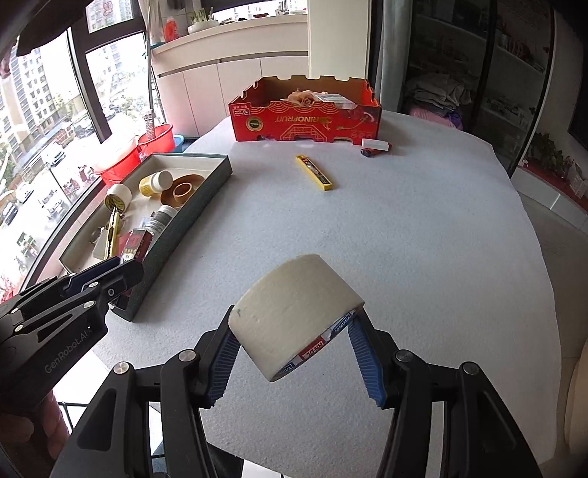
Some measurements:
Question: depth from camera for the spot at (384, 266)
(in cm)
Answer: Close to 25.3 centimetres.

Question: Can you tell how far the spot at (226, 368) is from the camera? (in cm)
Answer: The depth is 8.4 centimetres.

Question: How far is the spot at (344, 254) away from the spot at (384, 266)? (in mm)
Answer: About 50 millimetres, straight-line.

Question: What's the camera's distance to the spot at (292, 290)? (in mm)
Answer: About 85 millimetres.

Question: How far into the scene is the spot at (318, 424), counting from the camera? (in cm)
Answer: The camera is 15.4 centimetres from the spot at (318, 424).

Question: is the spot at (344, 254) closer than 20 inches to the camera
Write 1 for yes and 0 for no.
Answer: 1

